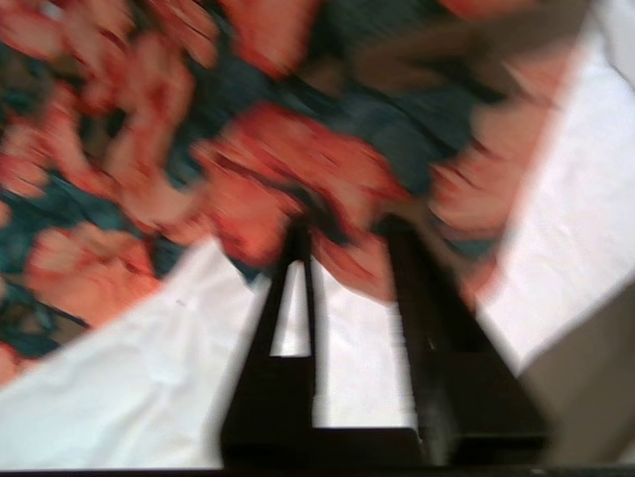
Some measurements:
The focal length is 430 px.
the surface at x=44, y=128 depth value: 14.5 inches
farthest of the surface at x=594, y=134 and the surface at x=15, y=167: the surface at x=594, y=134
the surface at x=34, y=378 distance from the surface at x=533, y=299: 23.8 inches
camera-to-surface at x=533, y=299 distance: 23.5 inches
